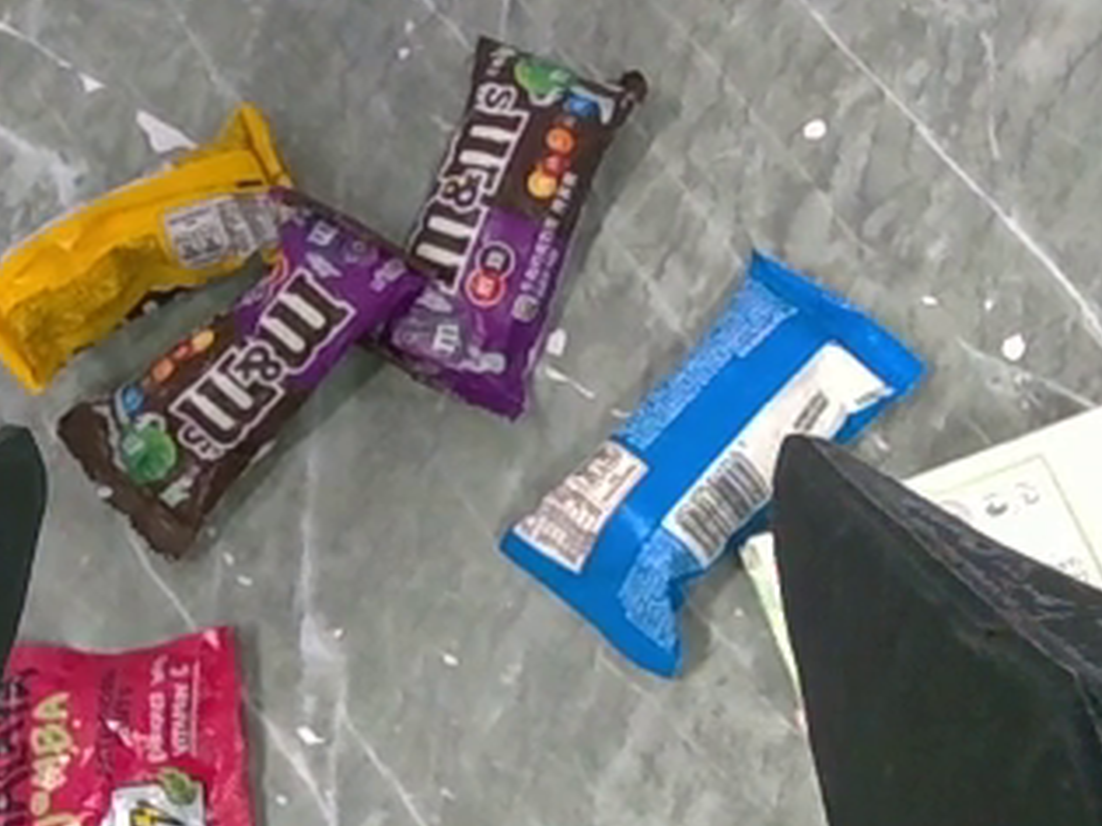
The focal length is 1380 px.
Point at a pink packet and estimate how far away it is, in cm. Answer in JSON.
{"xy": [113, 813], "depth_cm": 40.4}
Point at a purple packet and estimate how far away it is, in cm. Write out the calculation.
Position in the image: (495, 236)
Endpoints: (440, 387), (562, 67)
Apparent span = √((562 - 440)² + (387 - 67)²) = 342 px
Physical span ≈ 11.2 cm
Distance = focal length · physical span / apparent span = 1380 · 11.2 / 342 = 45.2 cm
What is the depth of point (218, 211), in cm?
44.4
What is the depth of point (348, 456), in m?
0.444
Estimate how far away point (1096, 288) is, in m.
0.425
